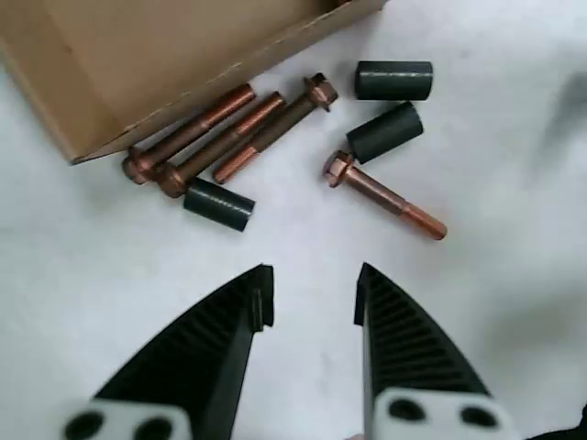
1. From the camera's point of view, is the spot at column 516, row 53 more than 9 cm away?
Yes.
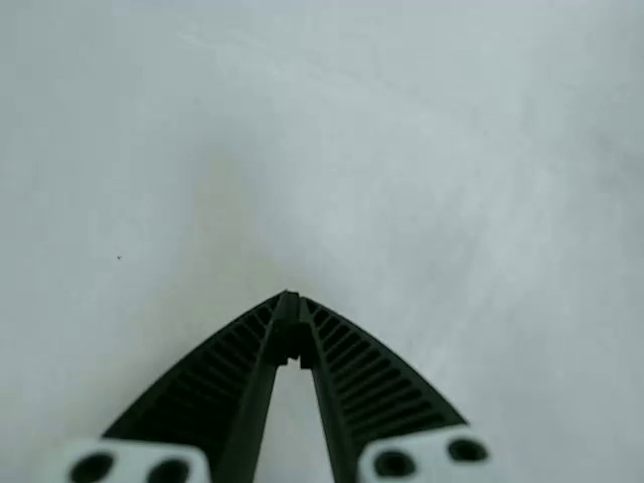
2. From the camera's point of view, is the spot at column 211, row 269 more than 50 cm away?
No.
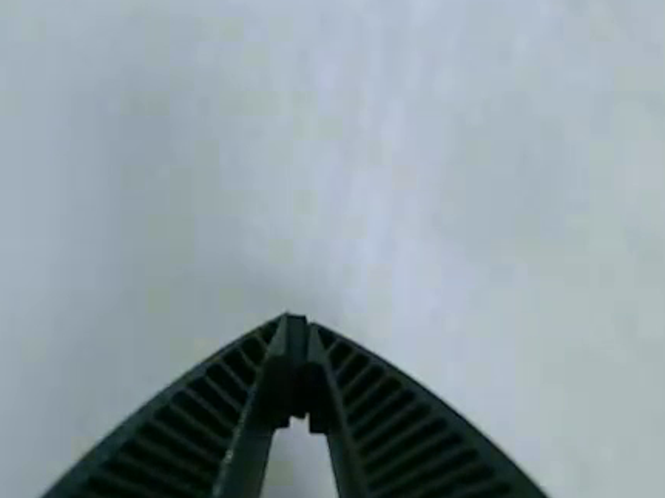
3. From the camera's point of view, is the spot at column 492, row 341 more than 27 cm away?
No.
